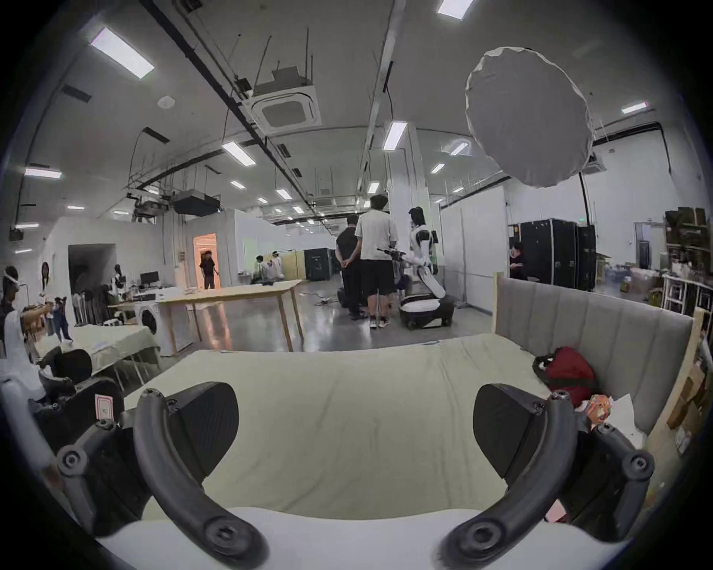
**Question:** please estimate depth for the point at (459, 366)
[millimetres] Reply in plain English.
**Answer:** The z-distance from the camera to the point at (459, 366) is 842 mm.

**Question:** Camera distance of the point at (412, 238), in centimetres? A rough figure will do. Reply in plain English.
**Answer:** From where the picture was taken, the point at (412, 238) is about 258 cm away.

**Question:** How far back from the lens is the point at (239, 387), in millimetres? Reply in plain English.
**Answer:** From the lens, the point at (239, 387) is about 786 mm away.

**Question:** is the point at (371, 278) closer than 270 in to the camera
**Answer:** yes

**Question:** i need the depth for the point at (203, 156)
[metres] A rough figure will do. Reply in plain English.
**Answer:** From where the picture was taken, the point at (203, 156) is about 3.35 m away.

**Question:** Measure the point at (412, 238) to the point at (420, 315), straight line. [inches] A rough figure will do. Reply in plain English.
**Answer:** The distance separating the point at (412, 238) and the point at (420, 315) is roughly 38 in.

